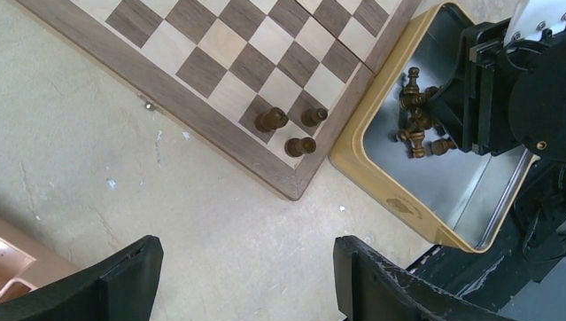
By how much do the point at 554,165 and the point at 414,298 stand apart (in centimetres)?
50.0

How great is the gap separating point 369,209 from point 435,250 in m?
0.098

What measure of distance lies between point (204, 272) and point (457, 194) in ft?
0.950

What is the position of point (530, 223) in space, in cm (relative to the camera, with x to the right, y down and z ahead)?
(29.7, 7.5, 45.9)

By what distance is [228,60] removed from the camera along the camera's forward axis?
1.025 feet

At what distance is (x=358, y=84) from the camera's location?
14.08 inches

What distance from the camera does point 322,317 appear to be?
0.362m

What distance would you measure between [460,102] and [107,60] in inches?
11.06

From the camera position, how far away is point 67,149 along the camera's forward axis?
0.287m

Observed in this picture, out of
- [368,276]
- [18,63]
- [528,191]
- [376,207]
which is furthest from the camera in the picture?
[528,191]

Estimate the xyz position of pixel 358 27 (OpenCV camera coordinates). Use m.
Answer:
(0.069, -0.122, 0.360)

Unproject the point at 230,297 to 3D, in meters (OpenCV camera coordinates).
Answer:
(-0.046, 0.121, 0.329)

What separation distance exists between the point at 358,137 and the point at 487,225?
0.586 ft

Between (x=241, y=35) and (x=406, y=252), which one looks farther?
(x=406, y=252)

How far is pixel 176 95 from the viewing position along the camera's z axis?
0.972 feet

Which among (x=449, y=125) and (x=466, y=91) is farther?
(x=449, y=125)

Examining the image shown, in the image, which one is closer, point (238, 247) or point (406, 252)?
point (238, 247)

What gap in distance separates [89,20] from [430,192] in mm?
358

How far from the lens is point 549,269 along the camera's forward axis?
473mm

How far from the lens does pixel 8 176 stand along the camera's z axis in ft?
0.889

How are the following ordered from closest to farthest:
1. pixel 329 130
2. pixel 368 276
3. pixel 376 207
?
pixel 368 276
pixel 329 130
pixel 376 207

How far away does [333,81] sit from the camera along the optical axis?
34.8 centimetres

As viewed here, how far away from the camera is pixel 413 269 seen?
1.328ft
